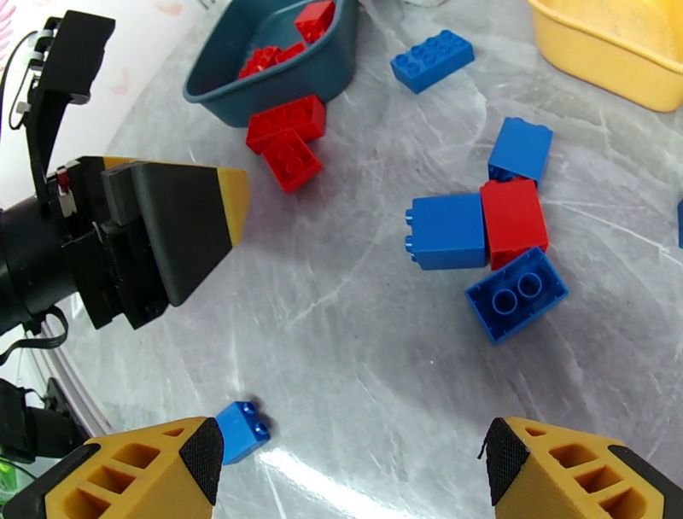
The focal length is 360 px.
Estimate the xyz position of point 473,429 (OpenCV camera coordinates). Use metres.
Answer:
(0.067, 0.091, 0.172)

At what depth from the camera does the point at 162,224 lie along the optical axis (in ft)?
0.394

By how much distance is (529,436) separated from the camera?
7.5cm

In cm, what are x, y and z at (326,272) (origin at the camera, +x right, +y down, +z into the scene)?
(-1.5, 0.7, 23.6)

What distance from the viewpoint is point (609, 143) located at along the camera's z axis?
188mm

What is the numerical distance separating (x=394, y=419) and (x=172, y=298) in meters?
0.134

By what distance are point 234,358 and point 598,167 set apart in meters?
0.284

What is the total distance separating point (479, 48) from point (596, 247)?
0.642 feet

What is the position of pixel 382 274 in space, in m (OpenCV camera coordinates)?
(0.019, 0.007, 0.222)

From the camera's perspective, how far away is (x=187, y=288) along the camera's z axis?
0.136m

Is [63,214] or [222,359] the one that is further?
[222,359]

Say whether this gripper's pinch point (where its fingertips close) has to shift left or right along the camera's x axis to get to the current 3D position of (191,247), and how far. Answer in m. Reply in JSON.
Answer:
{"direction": "left", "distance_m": 0.065}

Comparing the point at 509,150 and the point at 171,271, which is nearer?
the point at 171,271

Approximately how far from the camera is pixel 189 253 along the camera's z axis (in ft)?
0.437

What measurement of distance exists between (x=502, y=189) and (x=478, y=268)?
0.049 meters

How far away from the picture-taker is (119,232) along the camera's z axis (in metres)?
0.114

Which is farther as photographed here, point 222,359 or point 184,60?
point 184,60

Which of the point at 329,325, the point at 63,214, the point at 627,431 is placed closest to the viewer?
the point at 63,214

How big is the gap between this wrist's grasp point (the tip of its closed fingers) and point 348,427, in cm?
11.8

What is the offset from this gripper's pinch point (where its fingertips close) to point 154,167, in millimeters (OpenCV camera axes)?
(-72, -83, 22)

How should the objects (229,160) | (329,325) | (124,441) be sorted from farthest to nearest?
(229,160) > (329,325) > (124,441)

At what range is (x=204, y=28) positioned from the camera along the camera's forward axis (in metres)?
0.487

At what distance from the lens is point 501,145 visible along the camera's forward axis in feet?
0.609

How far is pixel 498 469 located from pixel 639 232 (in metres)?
0.178

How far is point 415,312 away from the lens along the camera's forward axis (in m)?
0.206

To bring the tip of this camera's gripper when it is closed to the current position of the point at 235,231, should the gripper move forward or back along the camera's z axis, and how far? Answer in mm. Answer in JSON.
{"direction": "forward", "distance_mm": 61}

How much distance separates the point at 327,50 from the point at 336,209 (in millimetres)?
124
